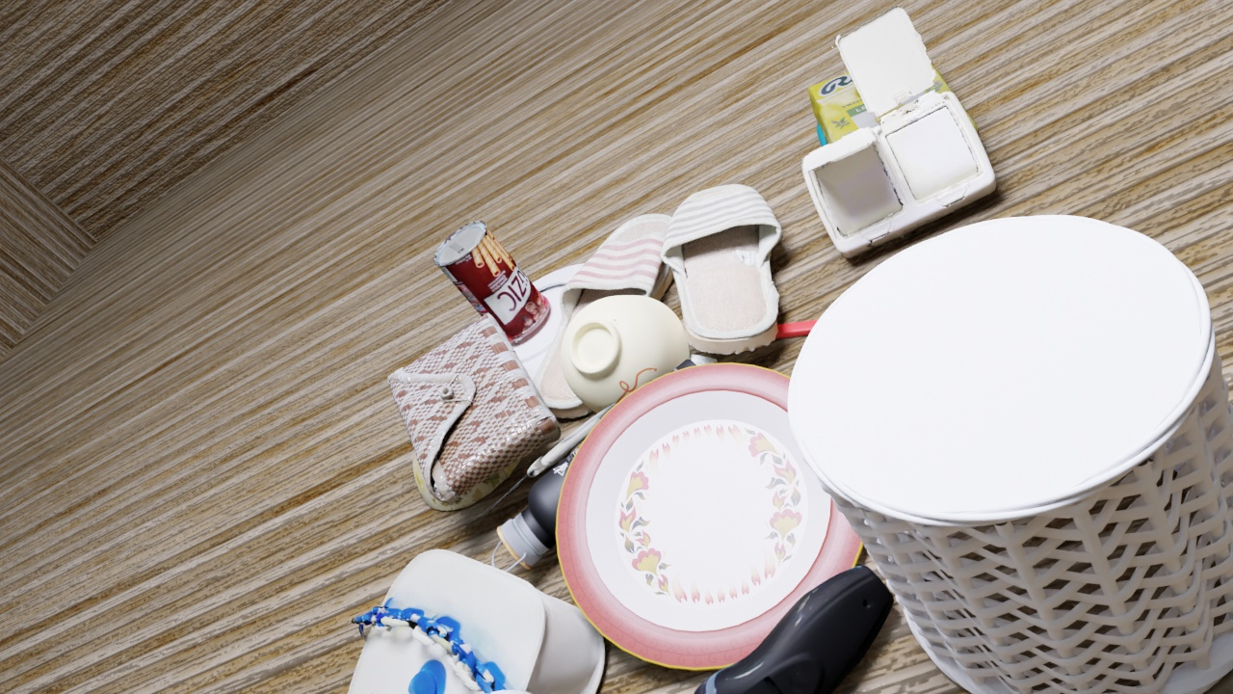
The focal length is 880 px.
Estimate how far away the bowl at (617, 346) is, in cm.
77.7
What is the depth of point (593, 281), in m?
0.875
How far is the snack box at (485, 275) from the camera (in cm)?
96.5
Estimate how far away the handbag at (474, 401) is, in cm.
81.4
